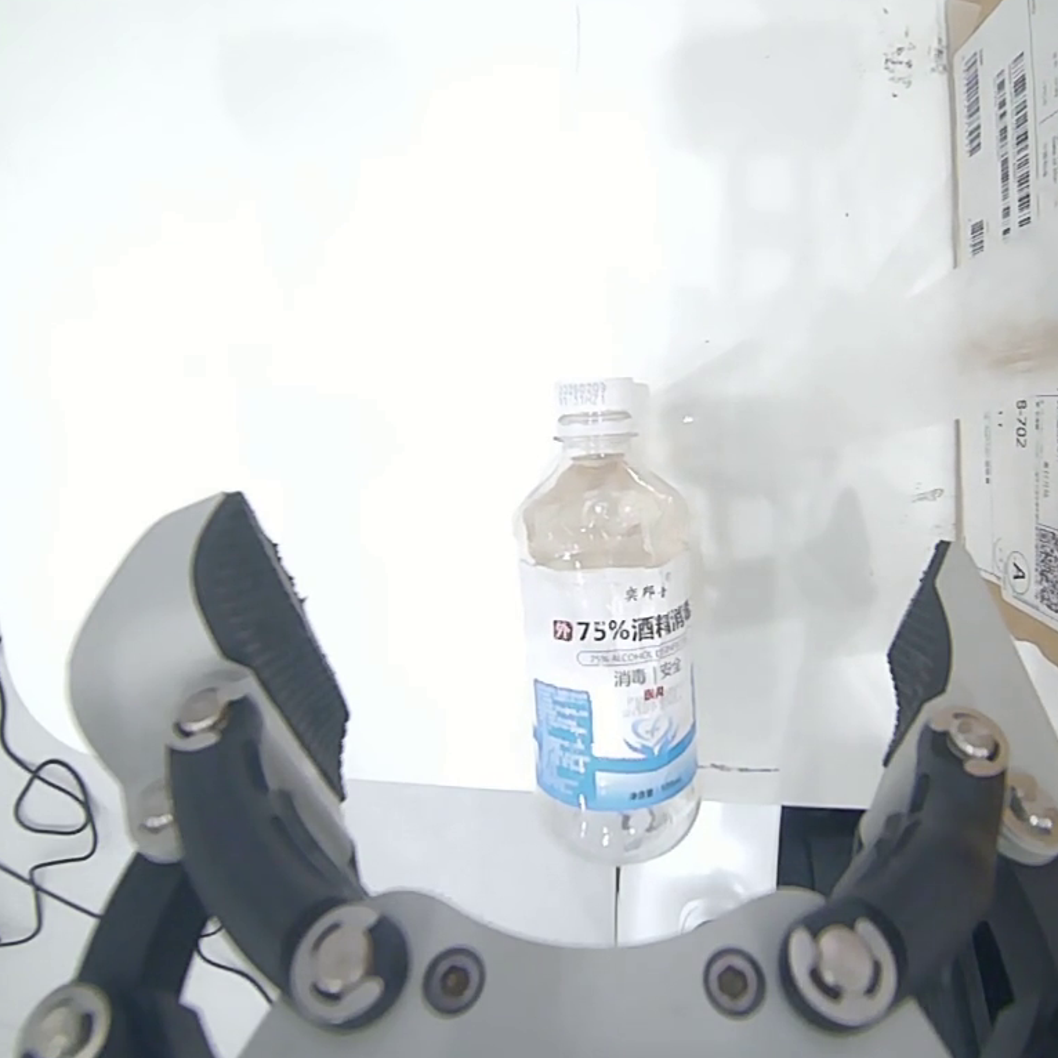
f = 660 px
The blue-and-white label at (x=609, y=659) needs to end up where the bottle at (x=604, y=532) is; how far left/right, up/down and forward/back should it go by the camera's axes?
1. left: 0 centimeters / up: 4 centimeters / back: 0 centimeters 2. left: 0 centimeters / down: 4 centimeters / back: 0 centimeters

1.

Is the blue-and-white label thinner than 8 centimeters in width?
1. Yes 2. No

1.

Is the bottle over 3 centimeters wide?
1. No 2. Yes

2.

